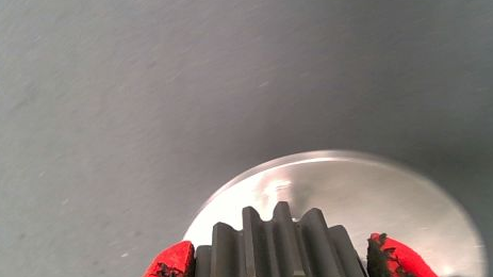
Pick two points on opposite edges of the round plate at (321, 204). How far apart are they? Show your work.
Physical size ≈ 10.5 cm
Edge pixels: (218, 190), (474, 227)
Size in pixels = √((474 − 218)² + (227 − 190)²) = 259 px
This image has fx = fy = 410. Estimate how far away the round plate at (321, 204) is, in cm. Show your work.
Distance = focal length × physical size ÷ size in pixels = 410 × 10.5 ÷ 259 = 16.6 cm
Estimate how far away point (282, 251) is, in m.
0.084
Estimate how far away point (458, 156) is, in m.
0.157
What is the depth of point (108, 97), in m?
0.153
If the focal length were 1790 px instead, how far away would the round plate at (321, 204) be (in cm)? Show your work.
Distance = focal length × physical size ÷ size in pixels = 1790 × 10.5 ÷ 259 = 72.6 cm
